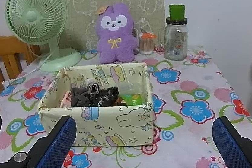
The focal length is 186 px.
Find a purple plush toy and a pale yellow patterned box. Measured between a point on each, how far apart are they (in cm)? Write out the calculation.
Purple plush toy: at (115, 34), depth ≈ 61.6 cm
Pale yellow patterned box: at (97, 126), depth ≈ 28.4 cm
Offset across the image ≈ 20.7 cm
Depth offset = 61.6 − 28.4 = 33.2 cm
Total distance = √(offset across the image² + depth offset²) = √(20.7² + 33.2²) = 39.1 cm
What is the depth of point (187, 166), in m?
0.276
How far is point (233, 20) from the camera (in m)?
0.709
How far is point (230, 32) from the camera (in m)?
0.733
